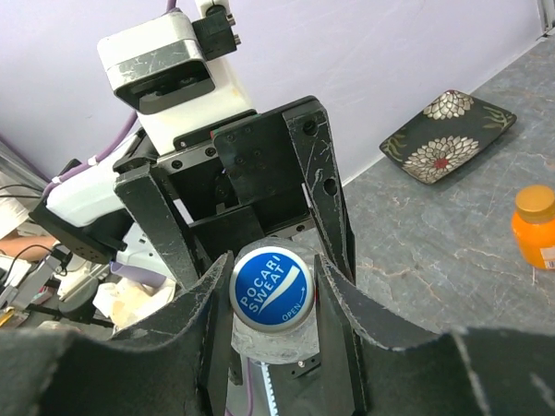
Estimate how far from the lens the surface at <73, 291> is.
136.2 cm.
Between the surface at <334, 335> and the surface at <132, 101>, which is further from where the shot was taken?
The surface at <132, 101>.
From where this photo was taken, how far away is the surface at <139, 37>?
15.4 cm.
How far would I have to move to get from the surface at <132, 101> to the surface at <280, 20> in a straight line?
56.9 cm.
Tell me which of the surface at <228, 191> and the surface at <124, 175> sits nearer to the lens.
The surface at <124, 175>.
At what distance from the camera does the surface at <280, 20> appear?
65.4 cm.
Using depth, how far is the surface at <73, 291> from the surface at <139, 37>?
145.8 cm.
